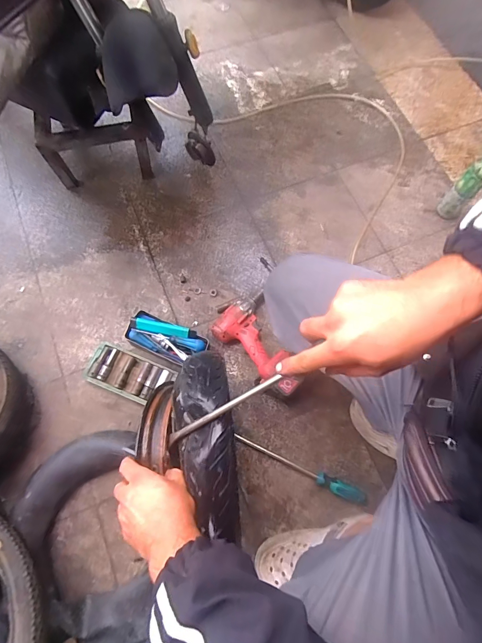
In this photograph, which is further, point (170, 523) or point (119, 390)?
point (119, 390)

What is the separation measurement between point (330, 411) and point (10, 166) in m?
1.11

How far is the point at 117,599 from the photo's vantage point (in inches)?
27.00

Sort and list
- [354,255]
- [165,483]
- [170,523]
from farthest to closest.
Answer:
[354,255] > [165,483] > [170,523]

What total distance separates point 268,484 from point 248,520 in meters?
0.09

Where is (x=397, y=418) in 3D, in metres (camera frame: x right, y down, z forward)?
(0.246, 0.151, 0.547)

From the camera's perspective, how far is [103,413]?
0.81 metres

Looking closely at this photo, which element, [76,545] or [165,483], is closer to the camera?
[165,483]

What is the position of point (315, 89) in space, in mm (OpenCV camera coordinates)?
(243, -756, 1138)

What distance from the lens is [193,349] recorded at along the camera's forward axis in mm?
817

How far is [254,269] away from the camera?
0.94 m

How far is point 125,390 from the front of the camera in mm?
815

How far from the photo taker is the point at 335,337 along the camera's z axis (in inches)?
13.27

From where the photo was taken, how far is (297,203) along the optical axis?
100.4 centimetres

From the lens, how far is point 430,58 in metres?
1.22

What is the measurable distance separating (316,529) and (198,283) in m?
0.63

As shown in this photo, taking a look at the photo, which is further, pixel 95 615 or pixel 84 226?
pixel 84 226

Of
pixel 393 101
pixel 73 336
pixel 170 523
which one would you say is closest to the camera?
pixel 170 523

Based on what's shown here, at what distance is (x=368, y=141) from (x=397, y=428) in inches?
36.21

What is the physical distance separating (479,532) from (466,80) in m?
1.53

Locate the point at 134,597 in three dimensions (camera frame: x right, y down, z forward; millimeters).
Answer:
(-212, 548, 695)

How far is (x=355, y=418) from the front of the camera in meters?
0.81

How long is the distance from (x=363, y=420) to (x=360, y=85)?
41.75 inches
